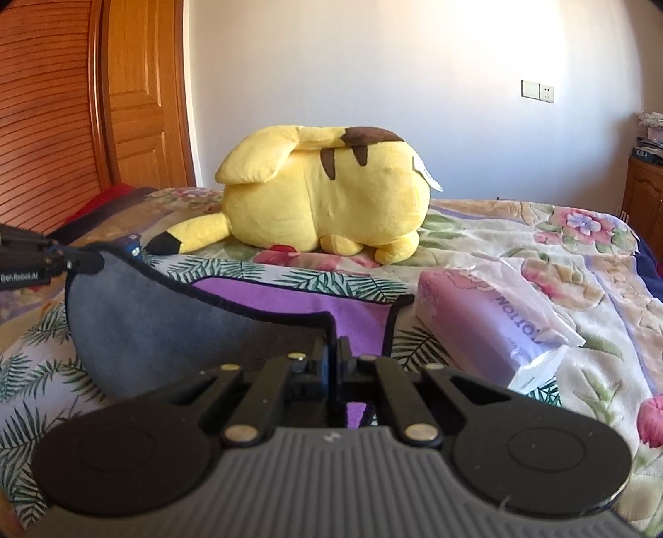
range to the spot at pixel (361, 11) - 1.01m
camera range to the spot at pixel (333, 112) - 1.31m
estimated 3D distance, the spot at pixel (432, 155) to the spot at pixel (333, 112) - 0.50m
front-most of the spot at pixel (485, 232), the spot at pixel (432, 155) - the spot at pixel (485, 232)
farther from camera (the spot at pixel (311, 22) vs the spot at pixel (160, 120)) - the spot at pixel (160, 120)
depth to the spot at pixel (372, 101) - 1.23m
